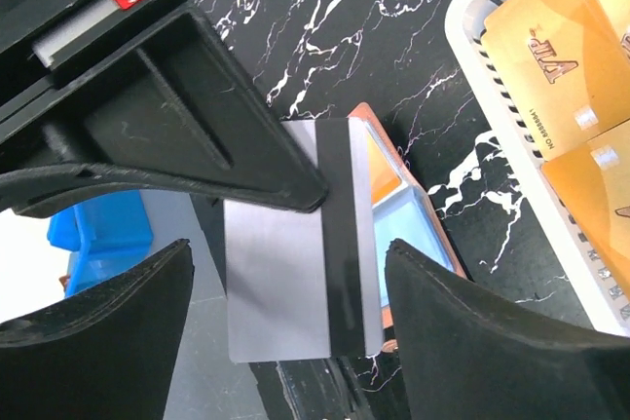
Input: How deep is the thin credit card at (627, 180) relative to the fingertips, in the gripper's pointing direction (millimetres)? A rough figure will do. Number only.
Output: 45
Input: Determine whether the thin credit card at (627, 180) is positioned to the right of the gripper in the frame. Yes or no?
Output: yes
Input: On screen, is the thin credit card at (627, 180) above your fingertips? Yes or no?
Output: yes
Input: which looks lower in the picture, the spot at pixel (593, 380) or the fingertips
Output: the spot at pixel (593, 380)
